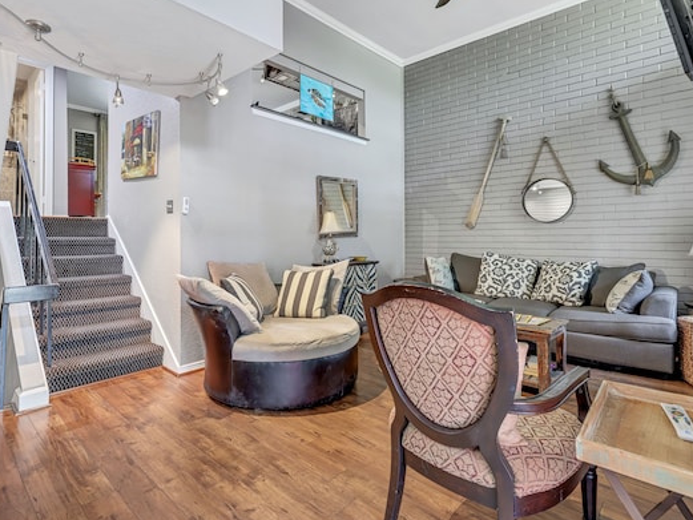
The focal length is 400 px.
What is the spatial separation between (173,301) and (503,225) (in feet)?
12.5

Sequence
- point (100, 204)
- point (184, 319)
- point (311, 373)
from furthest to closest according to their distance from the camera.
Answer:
point (100, 204)
point (184, 319)
point (311, 373)

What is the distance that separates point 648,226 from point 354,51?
12.1 ft

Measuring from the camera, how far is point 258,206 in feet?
12.3

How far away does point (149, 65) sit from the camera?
2.58m

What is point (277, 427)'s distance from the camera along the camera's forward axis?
2.36m

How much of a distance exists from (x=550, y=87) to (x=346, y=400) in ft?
13.5

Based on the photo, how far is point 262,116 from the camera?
12.4 feet

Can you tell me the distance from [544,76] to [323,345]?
4.04m

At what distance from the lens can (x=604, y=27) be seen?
4.20m

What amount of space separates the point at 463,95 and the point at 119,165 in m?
4.23

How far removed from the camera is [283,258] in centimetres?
401

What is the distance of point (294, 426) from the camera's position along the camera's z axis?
2380 mm

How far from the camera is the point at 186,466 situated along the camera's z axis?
6.37 feet

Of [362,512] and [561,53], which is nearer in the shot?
[362,512]

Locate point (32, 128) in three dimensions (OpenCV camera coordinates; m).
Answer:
(-4.37, -1.83, 5.20)

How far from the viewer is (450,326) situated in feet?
3.97

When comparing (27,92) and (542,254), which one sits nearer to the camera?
(542,254)

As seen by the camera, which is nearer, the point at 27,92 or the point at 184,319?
the point at 184,319

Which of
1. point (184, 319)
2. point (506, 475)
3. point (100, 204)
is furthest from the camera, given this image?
point (100, 204)

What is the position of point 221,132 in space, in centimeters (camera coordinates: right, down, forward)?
(-112, -114, 343)

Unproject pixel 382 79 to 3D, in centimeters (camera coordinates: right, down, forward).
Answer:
(47, -243, 531)

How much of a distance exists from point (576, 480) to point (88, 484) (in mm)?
2011
